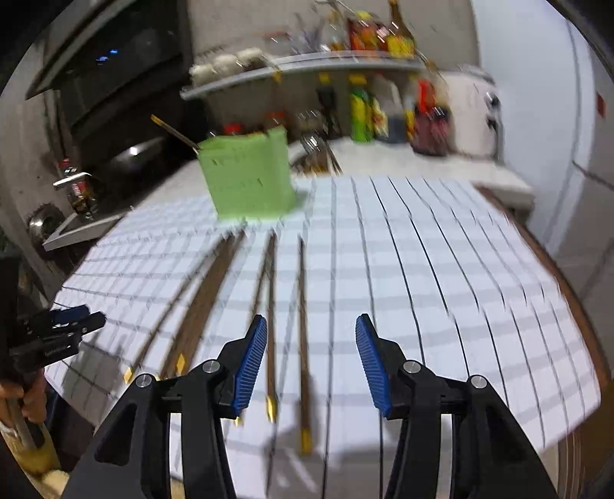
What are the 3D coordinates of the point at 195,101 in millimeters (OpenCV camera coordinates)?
(-442, -618, 676)

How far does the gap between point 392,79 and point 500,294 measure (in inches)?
29.17

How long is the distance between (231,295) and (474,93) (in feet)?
2.605

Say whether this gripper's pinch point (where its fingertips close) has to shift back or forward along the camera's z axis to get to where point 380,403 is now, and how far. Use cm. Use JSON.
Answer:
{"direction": "back", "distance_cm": 6.3}

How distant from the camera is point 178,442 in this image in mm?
133

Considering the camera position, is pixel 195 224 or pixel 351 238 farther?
pixel 195 224

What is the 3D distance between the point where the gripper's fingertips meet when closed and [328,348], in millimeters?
81

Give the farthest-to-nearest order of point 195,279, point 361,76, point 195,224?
point 361,76
point 195,224
point 195,279

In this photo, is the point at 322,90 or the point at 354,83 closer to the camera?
the point at 354,83

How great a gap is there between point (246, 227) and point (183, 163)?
2.442 ft

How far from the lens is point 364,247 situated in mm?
297

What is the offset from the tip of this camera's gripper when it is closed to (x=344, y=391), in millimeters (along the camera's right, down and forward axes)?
(26, 66, 38)

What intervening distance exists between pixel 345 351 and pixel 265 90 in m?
0.862

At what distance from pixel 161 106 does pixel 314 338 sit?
1.036 metres

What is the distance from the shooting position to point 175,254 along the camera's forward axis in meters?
0.335

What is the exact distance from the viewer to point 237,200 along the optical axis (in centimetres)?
36.5

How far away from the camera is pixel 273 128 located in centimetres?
71.4

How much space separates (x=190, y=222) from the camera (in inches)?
16.05

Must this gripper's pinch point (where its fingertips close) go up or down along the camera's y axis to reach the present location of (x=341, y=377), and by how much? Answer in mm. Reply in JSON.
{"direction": "down", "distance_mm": 58}

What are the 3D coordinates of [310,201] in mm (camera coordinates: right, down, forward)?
(0, -108, 409)

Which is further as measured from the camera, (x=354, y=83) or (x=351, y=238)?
(x=354, y=83)

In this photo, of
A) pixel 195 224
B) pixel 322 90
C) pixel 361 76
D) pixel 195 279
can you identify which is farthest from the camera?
pixel 322 90

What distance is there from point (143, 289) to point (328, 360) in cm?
27.8

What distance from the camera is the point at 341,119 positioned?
2.365 feet

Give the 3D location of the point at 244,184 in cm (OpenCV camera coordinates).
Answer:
(-10.1, -12.0, 34.1)

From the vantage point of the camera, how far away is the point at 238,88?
66.6cm

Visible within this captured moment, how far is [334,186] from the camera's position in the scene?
446 mm
